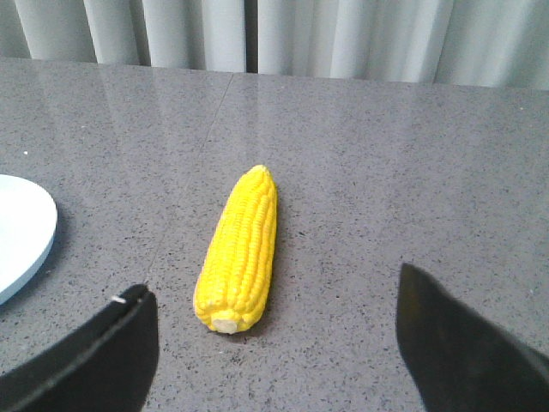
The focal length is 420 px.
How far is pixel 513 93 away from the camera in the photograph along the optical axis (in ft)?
2.07

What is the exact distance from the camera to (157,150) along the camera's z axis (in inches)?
19.24

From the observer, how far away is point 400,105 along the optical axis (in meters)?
0.59

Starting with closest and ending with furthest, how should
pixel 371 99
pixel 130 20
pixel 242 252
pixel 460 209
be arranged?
pixel 242 252
pixel 460 209
pixel 371 99
pixel 130 20

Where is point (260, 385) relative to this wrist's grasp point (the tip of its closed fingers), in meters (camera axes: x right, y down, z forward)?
(-0.010, 0.090, 0.157)

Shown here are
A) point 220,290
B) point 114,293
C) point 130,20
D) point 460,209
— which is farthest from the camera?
point 130,20

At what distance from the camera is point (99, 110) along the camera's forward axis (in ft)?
1.84

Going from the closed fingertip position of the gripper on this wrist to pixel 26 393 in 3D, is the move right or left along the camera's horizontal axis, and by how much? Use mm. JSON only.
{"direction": "left", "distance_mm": 42}

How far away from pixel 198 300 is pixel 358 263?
0.14m

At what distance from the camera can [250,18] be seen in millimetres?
643

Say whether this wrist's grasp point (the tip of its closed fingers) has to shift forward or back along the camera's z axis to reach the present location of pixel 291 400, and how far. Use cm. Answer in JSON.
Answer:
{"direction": "forward", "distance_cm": 15.1}

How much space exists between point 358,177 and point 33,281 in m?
0.32

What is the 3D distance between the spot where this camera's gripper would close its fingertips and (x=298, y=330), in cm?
20.1

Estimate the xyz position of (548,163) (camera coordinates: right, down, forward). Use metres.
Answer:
(0.314, -0.037, 0.484)

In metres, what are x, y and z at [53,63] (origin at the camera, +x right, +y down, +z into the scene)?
(-0.348, -0.212, 0.681)

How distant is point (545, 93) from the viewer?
636 millimetres

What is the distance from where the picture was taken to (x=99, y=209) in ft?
1.33

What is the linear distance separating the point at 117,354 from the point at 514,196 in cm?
44.7

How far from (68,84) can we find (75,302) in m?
0.41

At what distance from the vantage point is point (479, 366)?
0.08 metres

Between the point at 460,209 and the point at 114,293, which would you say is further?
the point at 460,209

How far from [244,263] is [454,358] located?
21.7cm

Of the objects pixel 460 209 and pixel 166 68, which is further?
pixel 166 68

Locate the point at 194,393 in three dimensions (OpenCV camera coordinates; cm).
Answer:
(-4.9, 12.5, 26.9)

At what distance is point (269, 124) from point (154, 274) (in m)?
0.27

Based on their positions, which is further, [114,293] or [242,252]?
[114,293]

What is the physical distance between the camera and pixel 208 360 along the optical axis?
0.940 ft
